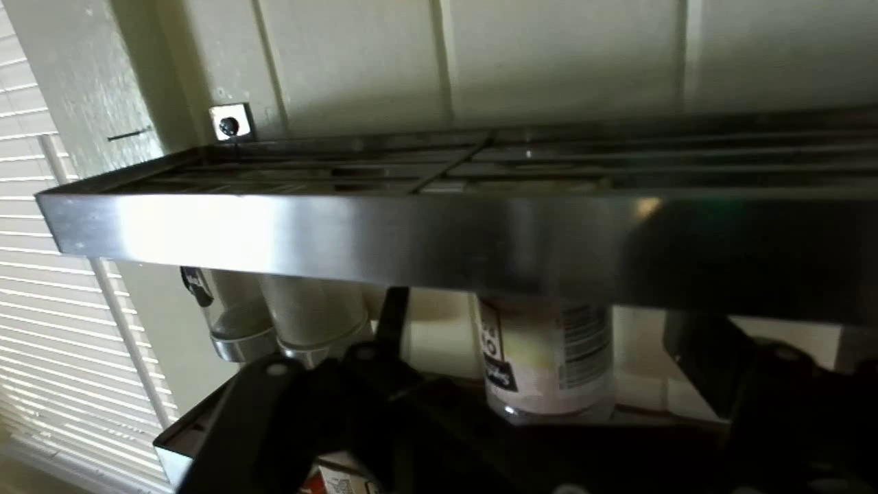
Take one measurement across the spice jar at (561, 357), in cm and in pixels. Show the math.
True size: about 4.1 cm
Endpoints: (482, 360), (612, 356)
Apparent size = sqrt((612 - 482)^2 + (360 - 356)^2) = 130 px
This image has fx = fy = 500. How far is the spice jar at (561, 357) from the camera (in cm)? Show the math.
Distance from the camera = focal length * true size / apparent size = 500 * 4.1 / 130 = 15.8 cm
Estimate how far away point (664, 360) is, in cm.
20.2
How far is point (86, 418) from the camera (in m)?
0.672
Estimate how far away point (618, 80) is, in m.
0.168
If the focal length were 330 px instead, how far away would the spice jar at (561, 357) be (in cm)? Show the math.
Distance from the camera = focal length * true size / apparent size = 330 * 4.1 / 130 = 10.4 cm
